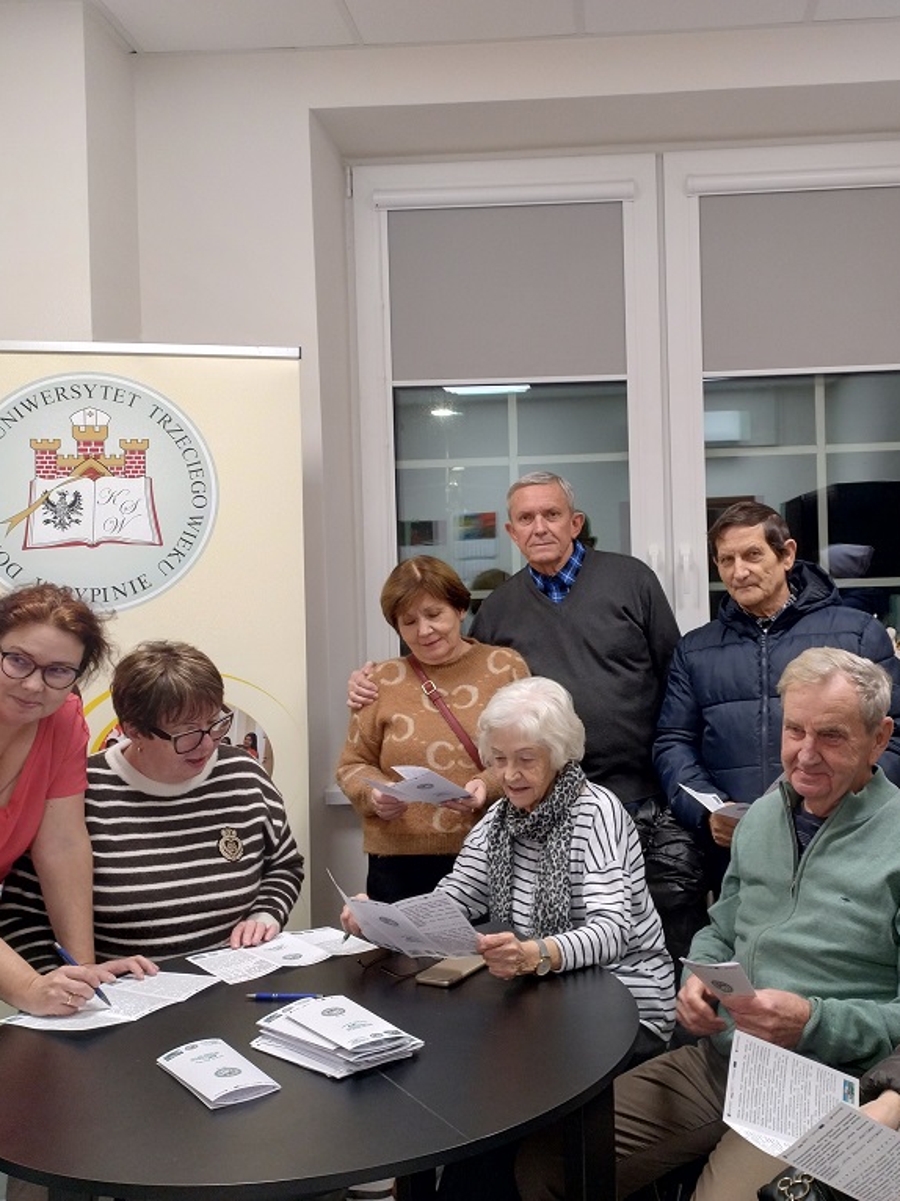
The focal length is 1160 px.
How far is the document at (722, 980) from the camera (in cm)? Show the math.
Edge pixels: (680, 959), (755, 992)
Real size ≈ 12.5 cm
Size in pixels = sqrt((755 - 680)^2 + (992 - 959)^2) = 82 px
Depth = focal length * real size / size in pixels = 1160 * 12.5 / 82 = 176.8 cm
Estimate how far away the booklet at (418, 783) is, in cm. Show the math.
Edge pixels: (378, 788), (470, 794)
Real size ≈ 18.8 cm
Size in pixels = sqrt((470 - 378)^2 + (794 - 788)^2) = 92 px
Depth = focal length * real size / size in pixels = 1160 * 18.8 / 92 = 237.0 cm
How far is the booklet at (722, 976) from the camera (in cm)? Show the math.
Edge pixels: (680, 959), (755, 992)
Real size ≈ 12.5 cm
Size in pixels = sqrt((755 - 680)^2 + (992 - 959)^2) = 82 px
Depth = focal length * real size / size in pixels = 1160 * 12.5 / 82 = 176.8 cm
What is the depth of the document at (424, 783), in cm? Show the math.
Edge pixels: (378, 788), (470, 794)
Real size ≈ 18.8 cm
Size in pixels = sqrt((470 - 378)^2 + (794 - 788)^2) = 92 px
Depth = focal length * real size / size in pixels = 1160 * 18.8 / 92 = 237.0 cm
